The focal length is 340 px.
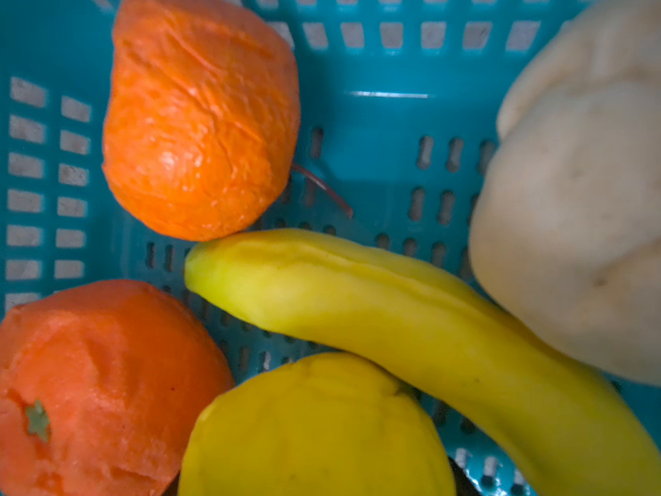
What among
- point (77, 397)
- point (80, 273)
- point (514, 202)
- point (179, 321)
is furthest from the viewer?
point (80, 273)

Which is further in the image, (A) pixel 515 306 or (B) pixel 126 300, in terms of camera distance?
(B) pixel 126 300

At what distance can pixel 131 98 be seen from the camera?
7.9 centimetres

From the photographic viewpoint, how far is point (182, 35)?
7.9cm

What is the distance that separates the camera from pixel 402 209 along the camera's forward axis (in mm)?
112

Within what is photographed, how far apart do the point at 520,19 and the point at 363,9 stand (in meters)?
0.037

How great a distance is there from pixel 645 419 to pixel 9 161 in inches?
8.14

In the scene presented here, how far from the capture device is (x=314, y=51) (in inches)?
4.11

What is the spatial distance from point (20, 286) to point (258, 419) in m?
0.105

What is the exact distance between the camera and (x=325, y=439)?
64mm

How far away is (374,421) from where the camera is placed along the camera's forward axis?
6.7cm

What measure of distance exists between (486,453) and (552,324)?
0.069 meters

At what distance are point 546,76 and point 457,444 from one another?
3.98 inches

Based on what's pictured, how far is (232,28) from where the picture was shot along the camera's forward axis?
8.4cm

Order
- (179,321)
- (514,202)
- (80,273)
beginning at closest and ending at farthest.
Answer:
(514,202)
(179,321)
(80,273)

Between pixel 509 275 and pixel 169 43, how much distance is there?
0.276 ft

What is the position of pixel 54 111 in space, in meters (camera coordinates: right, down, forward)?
(-0.094, -0.043, 0.120)

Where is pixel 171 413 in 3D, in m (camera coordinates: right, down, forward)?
(-0.045, 0.044, 0.093)

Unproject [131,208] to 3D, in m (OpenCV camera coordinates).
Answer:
(-0.053, -0.009, 0.091)

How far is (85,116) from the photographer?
0.426 feet

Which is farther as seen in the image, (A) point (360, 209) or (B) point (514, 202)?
(A) point (360, 209)

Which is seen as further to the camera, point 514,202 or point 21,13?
point 21,13

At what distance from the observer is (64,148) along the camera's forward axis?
0.128 m
